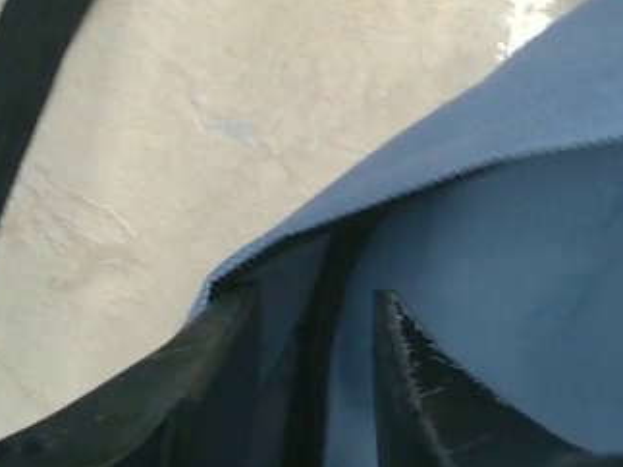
farther target (pixel 80,249, pixel 566,408)	pixel 80,249
pixel 367,232 vs pixel 612,118 nearer	pixel 612,118
pixel 116,257 z distance from camera	26.9 cm
camera-nearest of pixel 461,54 and pixel 519,307	pixel 519,307
pixel 116,257 → pixel 519,307 length	14.3 cm
Euclidean pixel 367,232–pixel 461,54	7.2 cm
